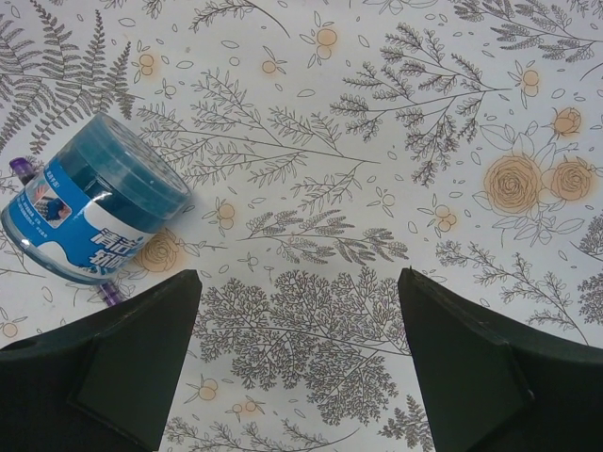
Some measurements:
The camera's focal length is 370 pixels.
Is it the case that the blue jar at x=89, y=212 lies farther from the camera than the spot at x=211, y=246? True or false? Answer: false
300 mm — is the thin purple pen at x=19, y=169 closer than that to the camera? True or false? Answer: true
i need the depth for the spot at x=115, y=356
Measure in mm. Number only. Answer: 83
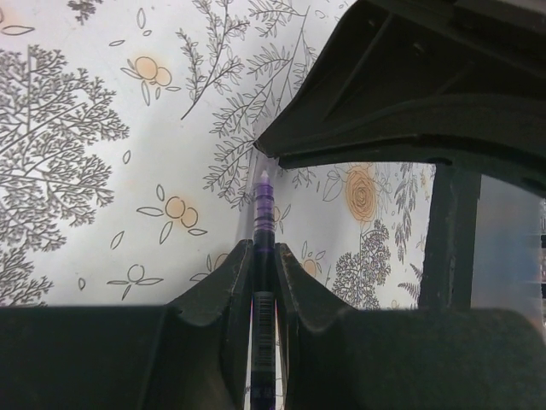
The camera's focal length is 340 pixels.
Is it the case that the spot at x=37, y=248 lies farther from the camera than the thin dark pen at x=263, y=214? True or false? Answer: false
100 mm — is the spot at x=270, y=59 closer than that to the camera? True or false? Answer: false
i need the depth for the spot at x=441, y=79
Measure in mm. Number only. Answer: 120
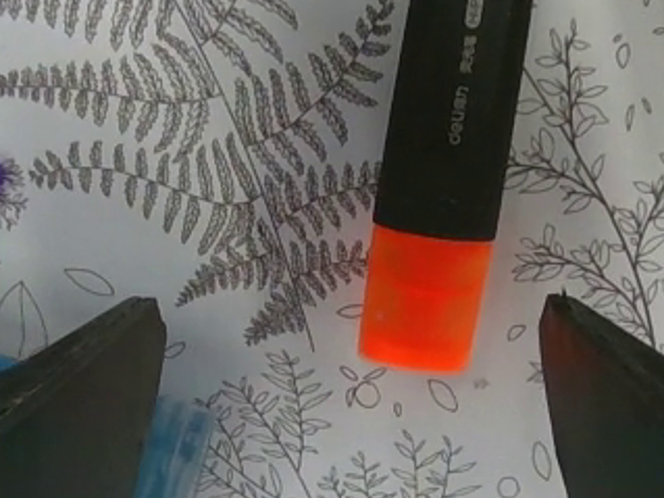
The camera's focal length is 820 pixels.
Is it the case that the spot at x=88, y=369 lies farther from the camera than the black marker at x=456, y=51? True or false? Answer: false
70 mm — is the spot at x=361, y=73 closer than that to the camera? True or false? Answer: false
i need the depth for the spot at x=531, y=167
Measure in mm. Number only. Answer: 187
